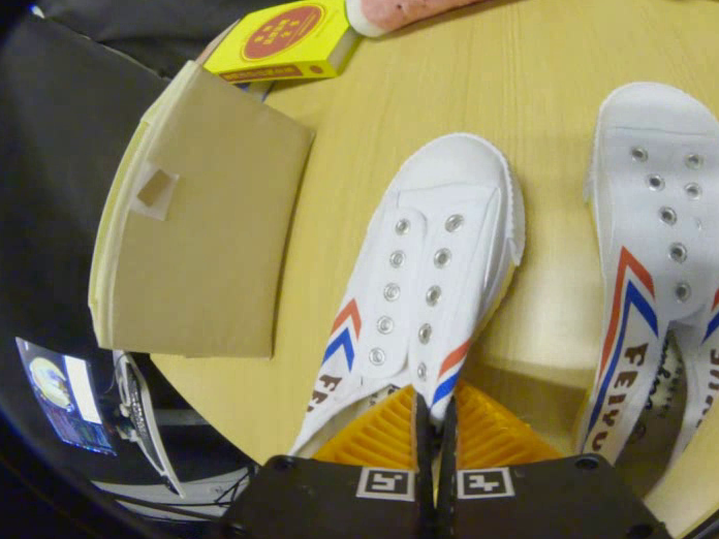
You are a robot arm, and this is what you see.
distance to the storage box @ (x=200, y=220) minus distance to pixel (x=514, y=117): 2.1 inches
pixel (x=604, y=8) camera depth: 5.5 inches
camera range to the yellow carton @ (x=284, y=42): 13.2 inches
pixel (x=604, y=8) distance from the yellow carton @ (x=284, y=42): 15.1 inches
further back: pixel (x=281, y=24) or pixel (x=256, y=93): pixel (x=256, y=93)
